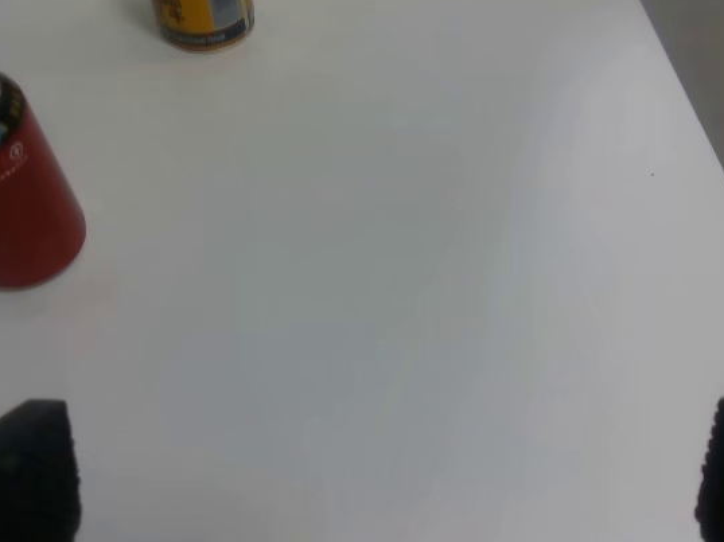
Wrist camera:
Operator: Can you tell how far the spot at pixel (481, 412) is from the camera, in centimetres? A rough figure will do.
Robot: ~39 cm
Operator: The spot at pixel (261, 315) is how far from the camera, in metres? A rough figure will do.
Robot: ~0.42 m
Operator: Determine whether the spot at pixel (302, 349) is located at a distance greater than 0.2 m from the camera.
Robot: Yes
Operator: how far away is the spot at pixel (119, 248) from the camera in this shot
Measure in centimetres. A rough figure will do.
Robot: ~45 cm
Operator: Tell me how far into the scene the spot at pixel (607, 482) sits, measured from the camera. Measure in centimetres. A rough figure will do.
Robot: ~37 cm
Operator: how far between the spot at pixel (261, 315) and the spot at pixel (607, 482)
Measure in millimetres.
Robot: ~185 mm
